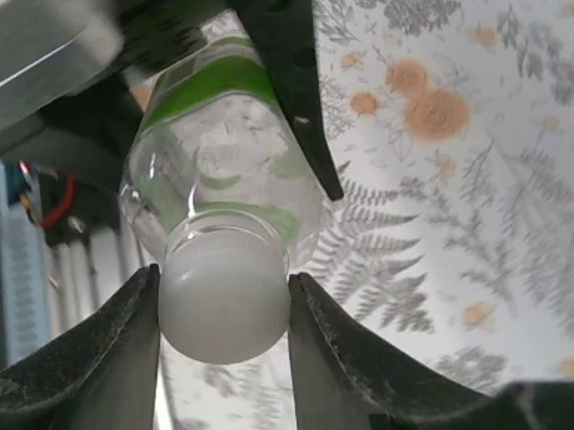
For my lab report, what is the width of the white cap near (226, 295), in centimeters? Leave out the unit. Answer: 2.9
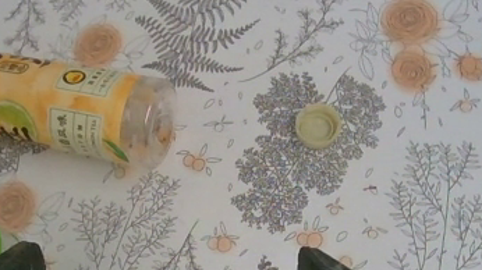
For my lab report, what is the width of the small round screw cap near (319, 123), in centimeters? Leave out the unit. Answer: 3.1
